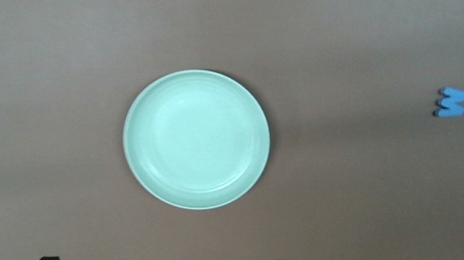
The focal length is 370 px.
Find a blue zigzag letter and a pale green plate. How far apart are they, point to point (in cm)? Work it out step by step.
Blue zigzag letter: at (449, 108), depth ≈ 49.1 cm
Pale green plate: at (196, 137), depth ≈ 51.9 cm
Offset in the image plane ≈ 34.6 cm
Depth offset = 51.9 − 49.1 = 2.8 cm
Distance = √(offset in the image plane² + depth offset²) = √(34.6² + 2.8²) = 34.7 cm
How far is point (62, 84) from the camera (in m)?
0.518
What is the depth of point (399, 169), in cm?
51.9
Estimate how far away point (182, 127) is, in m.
0.517
